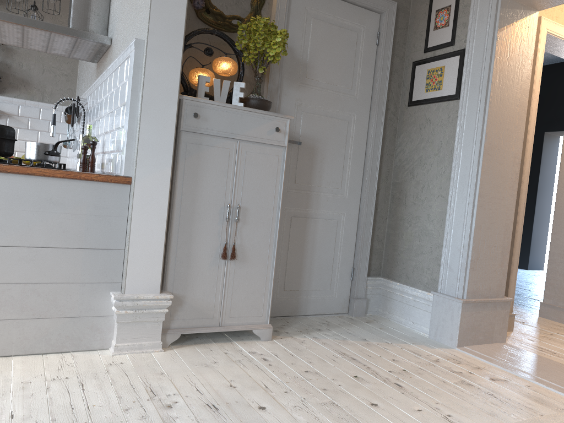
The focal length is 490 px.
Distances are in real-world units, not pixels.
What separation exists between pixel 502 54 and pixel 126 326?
105 inches

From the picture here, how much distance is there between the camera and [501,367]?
8.96ft

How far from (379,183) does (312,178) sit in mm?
602

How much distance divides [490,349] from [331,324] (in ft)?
3.32

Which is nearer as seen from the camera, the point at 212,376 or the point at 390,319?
the point at 212,376

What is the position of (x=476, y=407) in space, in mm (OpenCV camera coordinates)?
(771, 869, 2165)

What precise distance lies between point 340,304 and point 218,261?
125 cm

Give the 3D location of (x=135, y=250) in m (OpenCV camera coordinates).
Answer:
(-0.81, 0.19, 2.36)

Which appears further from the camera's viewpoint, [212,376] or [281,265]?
[281,265]

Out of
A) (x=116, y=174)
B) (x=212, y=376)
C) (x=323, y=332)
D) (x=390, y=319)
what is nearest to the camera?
(x=212, y=376)

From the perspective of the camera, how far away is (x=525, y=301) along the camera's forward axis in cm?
498

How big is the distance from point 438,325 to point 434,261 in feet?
1.38

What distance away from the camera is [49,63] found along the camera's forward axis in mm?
5106

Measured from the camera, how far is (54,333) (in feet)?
7.43

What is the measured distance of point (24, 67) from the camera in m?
5.00

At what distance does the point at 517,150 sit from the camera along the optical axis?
3.17 m

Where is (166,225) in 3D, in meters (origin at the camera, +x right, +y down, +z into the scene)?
(-0.68, 0.07, 2.43)

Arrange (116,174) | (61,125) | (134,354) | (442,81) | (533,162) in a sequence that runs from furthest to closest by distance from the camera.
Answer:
(533,162) > (61,125) > (442,81) > (116,174) > (134,354)

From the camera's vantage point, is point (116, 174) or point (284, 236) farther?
point (284, 236)

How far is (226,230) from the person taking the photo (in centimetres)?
264

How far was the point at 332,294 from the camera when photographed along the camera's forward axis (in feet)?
11.5

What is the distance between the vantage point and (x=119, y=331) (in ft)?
7.68

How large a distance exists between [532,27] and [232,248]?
2.37 metres
